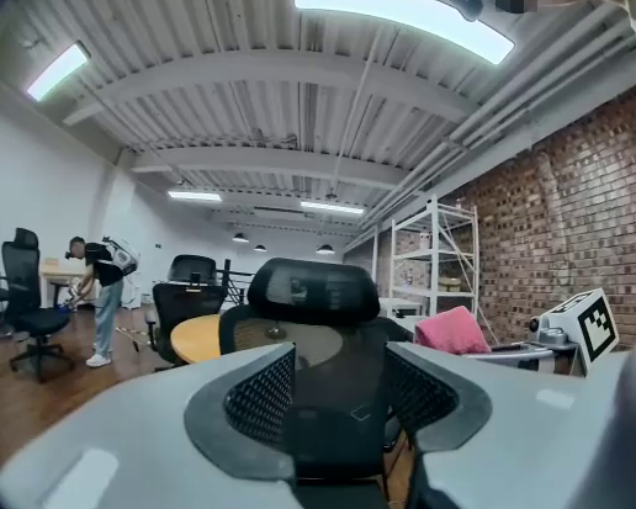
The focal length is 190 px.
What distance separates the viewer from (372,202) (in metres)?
4.278

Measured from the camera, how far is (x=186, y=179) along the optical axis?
3300 mm

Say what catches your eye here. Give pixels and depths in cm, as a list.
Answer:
- cloth (451, 330): 16.9 cm

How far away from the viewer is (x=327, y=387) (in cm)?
43.6

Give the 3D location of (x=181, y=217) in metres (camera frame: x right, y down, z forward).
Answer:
(-3.672, -0.978, 4.470)

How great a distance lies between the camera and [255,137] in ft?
8.041

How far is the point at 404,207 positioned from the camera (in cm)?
341.0

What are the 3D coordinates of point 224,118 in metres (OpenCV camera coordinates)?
(-1.279, -1.785, 2.061)

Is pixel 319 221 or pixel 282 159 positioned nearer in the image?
pixel 282 159

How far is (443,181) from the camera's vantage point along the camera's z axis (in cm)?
225.6

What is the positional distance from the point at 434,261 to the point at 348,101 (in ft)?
6.315

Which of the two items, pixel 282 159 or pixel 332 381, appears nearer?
pixel 332 381

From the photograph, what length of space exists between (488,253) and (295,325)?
2047 mm

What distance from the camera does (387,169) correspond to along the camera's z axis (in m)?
2.727

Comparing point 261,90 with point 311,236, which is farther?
point 311,236

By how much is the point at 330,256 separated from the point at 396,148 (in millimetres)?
3531

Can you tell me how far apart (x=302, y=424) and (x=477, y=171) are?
8.694 ft

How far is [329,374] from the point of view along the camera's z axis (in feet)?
1.476
